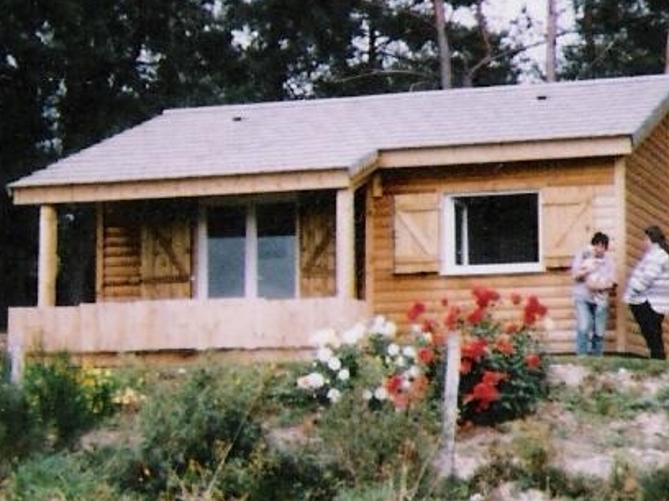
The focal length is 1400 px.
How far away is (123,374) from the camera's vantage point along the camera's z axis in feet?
50.3

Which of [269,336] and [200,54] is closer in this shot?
[269,336]

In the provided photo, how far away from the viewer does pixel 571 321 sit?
60.5 ft

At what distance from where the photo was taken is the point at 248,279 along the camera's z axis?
66.2ft

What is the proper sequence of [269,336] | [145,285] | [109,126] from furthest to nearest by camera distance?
[109,126], [145,285], [269,336]

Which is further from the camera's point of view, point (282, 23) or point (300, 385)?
point (282, 23)

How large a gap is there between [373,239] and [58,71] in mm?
14556

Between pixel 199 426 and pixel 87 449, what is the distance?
1.40m

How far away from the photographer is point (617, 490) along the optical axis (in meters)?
9.57

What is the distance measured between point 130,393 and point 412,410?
12.4ft

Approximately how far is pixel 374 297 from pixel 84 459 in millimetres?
8430

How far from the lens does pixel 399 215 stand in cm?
1925

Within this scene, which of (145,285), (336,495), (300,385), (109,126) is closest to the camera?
(336,495)

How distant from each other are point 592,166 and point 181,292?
6.12m

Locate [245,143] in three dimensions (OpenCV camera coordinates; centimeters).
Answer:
(-131, -158, 2057)

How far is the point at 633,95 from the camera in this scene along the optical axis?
67.5 ft

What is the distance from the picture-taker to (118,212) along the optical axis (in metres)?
21.0

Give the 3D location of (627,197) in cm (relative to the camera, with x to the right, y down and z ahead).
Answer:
(392, -71, 1897)

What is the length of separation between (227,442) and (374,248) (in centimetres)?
882

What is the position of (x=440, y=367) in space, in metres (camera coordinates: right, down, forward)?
(0.96, 1.07, 12.82)

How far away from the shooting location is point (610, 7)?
3614 centimetres

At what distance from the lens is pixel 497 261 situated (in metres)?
19.3

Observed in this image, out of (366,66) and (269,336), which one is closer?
(269,336)
